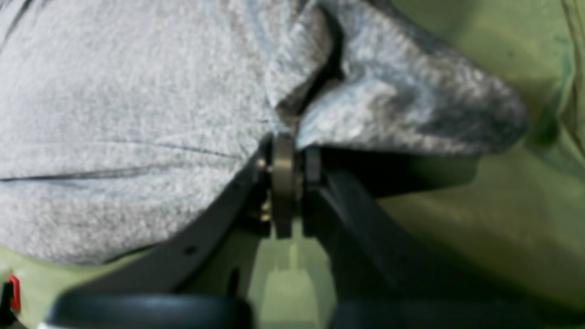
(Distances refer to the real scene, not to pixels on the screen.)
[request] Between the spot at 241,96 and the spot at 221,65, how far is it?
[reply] Around 2.4 centimeters, point to point.
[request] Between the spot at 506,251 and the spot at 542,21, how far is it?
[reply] Around 10.5 centimeters, point to point.
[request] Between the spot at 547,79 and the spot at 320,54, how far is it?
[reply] Around 10.2 centimeters, point to point.
